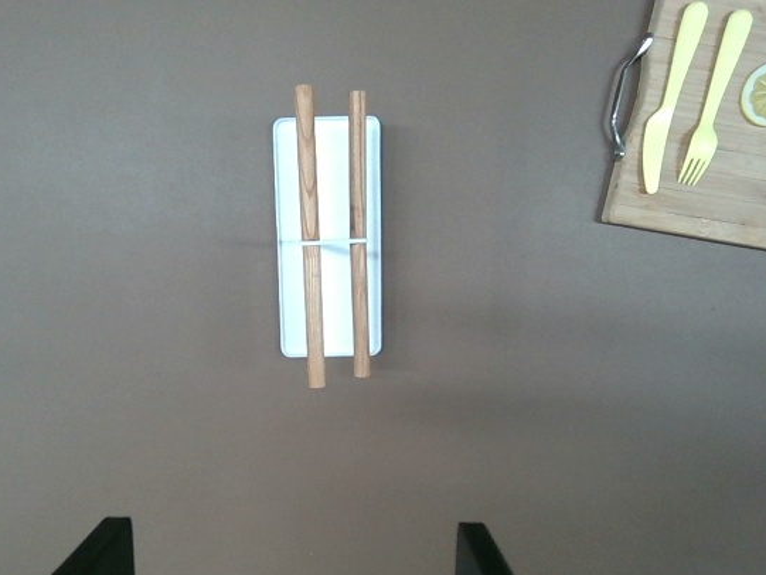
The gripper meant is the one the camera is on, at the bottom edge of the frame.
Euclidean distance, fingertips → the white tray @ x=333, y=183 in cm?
43.3 cm away.
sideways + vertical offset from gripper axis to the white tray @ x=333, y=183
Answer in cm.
Move the gripper 1.3 cm to the right and 18.8 cm up.
